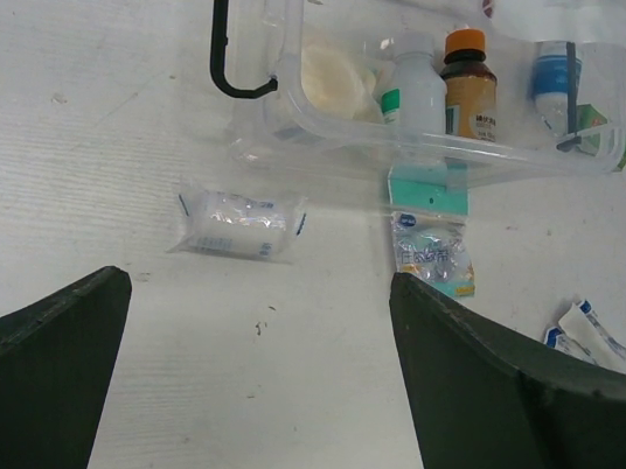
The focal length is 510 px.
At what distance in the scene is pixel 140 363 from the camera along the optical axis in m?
0.305

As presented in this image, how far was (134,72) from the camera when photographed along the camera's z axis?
0.313 meters

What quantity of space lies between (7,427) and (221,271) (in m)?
0.247

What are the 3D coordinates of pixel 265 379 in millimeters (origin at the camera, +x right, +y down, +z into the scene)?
(-32, 97, 337)

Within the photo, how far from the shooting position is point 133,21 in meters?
0.314

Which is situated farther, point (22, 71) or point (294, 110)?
point (22, 71)

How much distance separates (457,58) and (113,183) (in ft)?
0.863

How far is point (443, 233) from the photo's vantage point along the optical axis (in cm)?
38.3

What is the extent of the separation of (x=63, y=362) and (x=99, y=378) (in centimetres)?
2.4

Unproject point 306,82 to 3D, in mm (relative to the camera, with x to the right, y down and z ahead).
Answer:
(-4, -94, 309)

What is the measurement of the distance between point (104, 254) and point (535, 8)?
0.256m

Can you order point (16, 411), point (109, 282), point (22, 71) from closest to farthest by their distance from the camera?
point (16, 411), point (109, 282), point (22, 71)

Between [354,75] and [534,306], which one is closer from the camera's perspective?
[354,75]

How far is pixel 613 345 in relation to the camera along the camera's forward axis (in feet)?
1.496

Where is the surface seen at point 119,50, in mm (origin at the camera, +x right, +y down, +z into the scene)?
(-123, -117, 309)

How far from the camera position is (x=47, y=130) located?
290mm

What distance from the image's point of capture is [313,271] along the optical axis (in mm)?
355

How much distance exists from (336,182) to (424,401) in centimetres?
26.0

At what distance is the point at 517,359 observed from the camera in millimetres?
85

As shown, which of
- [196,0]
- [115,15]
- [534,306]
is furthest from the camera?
[534,306]

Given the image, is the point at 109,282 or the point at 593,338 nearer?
the point at 109,282

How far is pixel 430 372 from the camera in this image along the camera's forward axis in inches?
4.46

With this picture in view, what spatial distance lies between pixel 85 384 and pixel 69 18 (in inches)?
10.55
